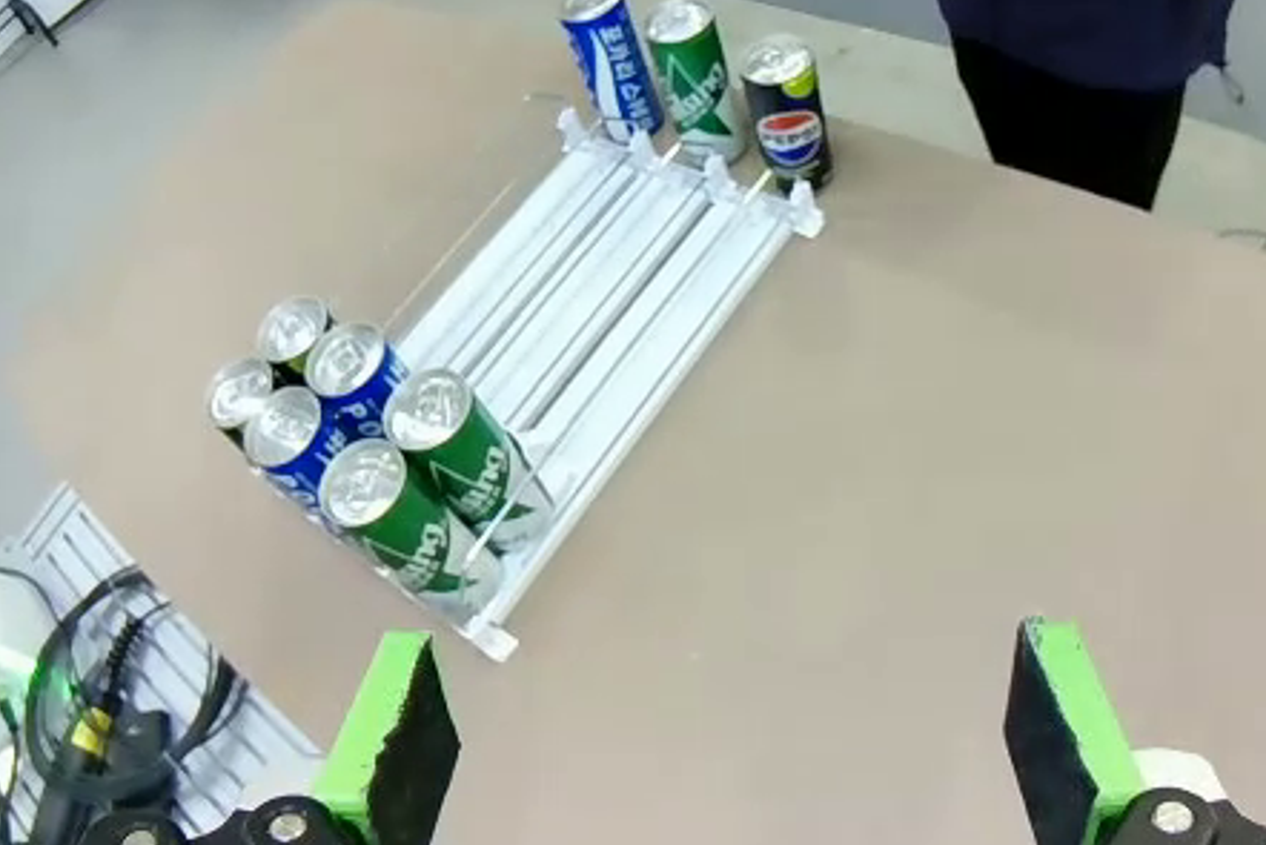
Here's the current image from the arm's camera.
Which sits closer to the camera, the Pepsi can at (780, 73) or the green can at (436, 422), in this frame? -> green can
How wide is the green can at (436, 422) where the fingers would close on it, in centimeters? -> 5.0
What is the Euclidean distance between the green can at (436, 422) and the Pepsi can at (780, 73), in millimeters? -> 328
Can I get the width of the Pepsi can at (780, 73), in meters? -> 0.048
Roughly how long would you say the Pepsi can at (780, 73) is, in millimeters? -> 104
